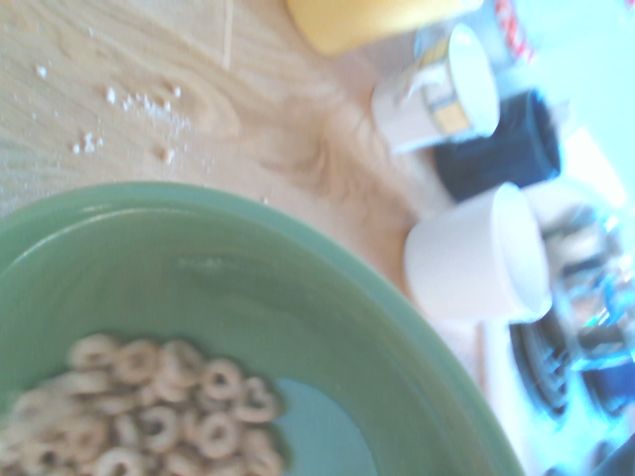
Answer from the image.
Query: Which object lies further away from the lens, the spot at pixel (298, 68) or the spot at pixel (560, 330)?
Result: The spot at pixel (560, 330).
Query: Need the closer of the spot at pixel (384, 165) and the spot at pixel (88, 121) to the camera.
Result: The spot at pixel (88, 121).
Query: How far into the scene is the spot at pixel (349, 215), counting from the camera (meters)? Round it.
Result: ~0.42 m.
Query: How far away from the viewer does the spot at pixel (491, 294) sit (meters)? Round it.
Result: ~0.41 m.
Query: How far is the spot at pixel (476, 299) from me, looking through this camera (meters)? Round it.
Result: ~0.42 m.
Query: Next, the distance between the spot at pixel (349, 215) and the spot at pixel (88, 121). I need it in meters. Round it.
Result: ~0.20 m.
Query: How distant is the spot at pixel (298, 68) from the spot at pixel (491, 294) (meters)? Round it.
Result: ~0.20 m.
